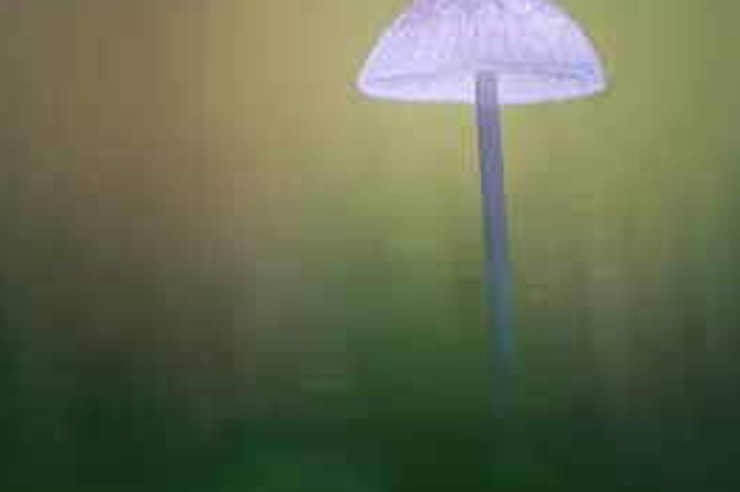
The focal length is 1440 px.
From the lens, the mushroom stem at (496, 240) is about 10.7 cm away.
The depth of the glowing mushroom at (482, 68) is 10.5 cm.
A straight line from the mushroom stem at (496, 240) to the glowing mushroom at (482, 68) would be 1.3 cm long.
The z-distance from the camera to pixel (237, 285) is 11.5 cm.
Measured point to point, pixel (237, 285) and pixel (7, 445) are 2.2 cm apart.
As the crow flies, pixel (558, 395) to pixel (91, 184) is 4.1 cm.
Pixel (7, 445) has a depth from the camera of 10.6 cm.
